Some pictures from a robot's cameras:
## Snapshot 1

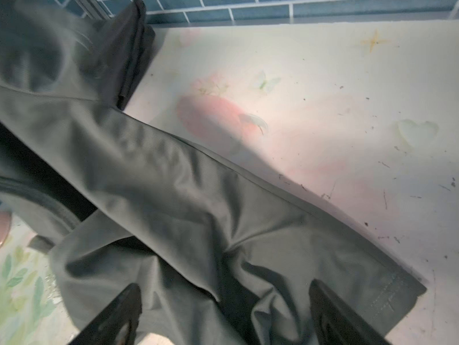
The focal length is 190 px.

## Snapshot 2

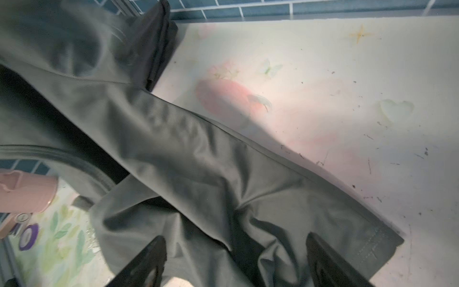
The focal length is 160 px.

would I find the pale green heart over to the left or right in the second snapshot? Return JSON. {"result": "right"}
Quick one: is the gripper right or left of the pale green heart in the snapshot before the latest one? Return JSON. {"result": "left"}
